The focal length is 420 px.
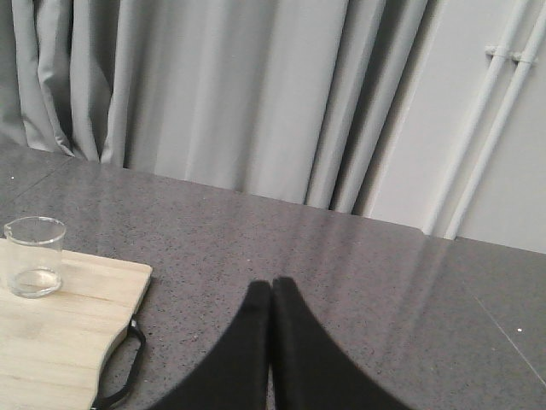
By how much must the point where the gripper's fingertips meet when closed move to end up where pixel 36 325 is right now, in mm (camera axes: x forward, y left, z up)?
(242, 205, -78)

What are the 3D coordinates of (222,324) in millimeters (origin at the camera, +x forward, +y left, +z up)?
(441, 57, -135)

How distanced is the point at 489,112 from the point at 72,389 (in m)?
0.742

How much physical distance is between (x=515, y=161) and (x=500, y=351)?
411 mm

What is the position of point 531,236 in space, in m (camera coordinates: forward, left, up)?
(0.847, -0.513, -0.081)

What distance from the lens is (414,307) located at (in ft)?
1.844

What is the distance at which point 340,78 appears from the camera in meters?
0.728

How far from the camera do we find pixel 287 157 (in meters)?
0.778

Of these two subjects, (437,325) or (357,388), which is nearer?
(357,388)

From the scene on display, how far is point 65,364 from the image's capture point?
0.329 meters

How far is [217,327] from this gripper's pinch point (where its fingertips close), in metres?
0.339

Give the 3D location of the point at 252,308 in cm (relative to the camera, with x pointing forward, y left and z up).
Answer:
(9.5, 0.5, -2.6)

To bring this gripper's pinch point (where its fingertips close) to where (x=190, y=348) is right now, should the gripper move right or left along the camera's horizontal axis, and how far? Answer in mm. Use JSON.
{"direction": "left", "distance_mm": 82}

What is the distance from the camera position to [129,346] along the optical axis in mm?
383

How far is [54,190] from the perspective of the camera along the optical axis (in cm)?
63.0

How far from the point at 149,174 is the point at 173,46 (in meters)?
0.230

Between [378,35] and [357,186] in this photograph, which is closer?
[378,35]

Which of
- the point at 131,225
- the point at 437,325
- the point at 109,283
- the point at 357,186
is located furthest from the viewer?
the point at 357,186

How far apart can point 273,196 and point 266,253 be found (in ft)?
0.735

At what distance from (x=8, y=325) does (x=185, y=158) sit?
0.467 m

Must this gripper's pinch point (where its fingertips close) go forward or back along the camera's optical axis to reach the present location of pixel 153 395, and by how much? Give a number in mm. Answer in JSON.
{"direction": "forward", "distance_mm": 227}

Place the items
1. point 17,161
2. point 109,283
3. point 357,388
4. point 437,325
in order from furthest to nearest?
point 17,161
point 437,325
point 109,283
point 357,388

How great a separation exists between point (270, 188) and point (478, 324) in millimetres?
417

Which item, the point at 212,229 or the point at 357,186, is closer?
the point at 212,229

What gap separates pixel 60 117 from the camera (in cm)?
73.3

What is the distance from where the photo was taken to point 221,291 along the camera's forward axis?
0.493 metres

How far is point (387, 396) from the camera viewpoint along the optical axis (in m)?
0.066
